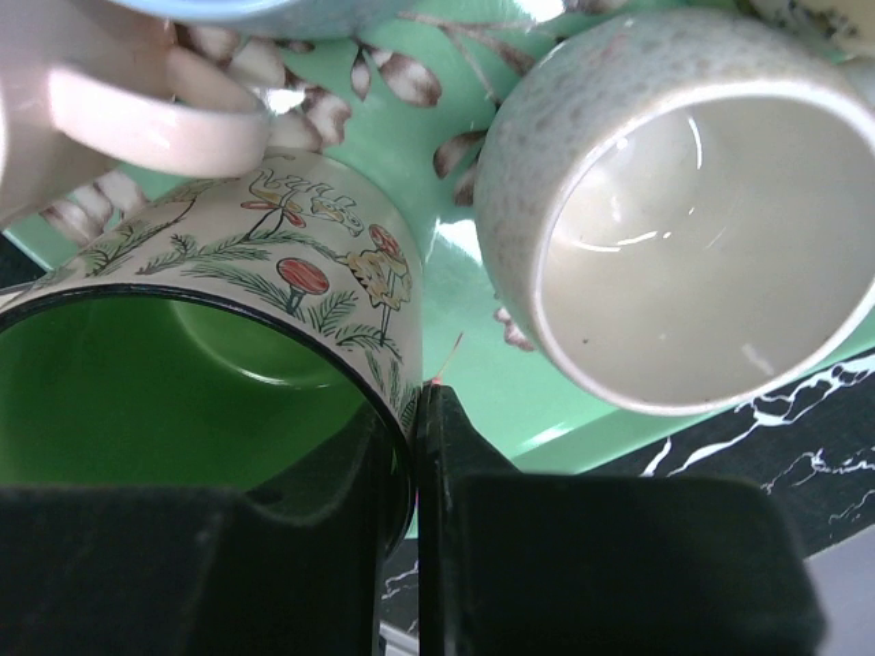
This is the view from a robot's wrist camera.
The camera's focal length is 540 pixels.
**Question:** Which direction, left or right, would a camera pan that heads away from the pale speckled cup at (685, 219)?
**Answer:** left

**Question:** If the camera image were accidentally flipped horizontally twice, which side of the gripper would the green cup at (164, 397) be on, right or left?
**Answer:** left

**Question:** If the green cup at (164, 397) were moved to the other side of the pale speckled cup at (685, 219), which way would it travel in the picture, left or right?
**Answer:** right

